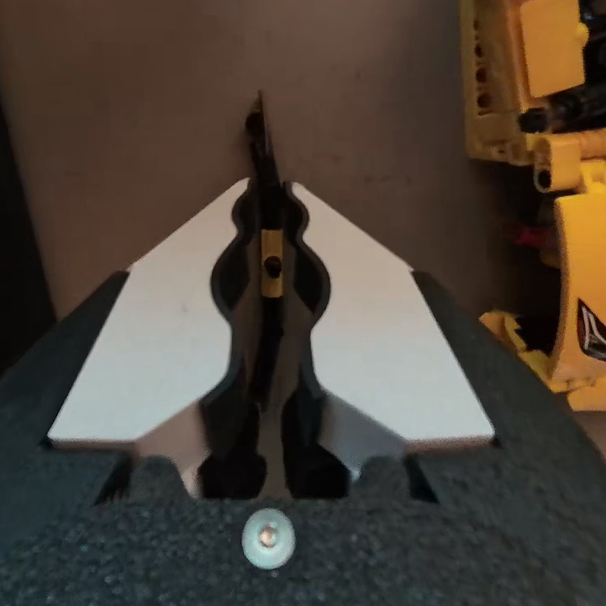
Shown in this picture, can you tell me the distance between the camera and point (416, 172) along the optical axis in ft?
0.510

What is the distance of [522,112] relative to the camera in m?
0.109

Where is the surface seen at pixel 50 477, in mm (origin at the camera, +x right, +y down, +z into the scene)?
(-34, 22, 62)

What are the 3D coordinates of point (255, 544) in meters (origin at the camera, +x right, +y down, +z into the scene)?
(-0.006, 0.027, 0.056)

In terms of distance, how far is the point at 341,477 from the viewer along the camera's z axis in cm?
18.8

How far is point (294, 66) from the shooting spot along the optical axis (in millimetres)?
137

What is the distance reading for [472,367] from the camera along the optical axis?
7.9cm

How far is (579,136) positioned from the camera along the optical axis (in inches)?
4.53

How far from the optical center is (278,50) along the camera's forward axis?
0.134 metres

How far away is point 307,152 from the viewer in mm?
147

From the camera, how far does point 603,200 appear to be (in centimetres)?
11.8
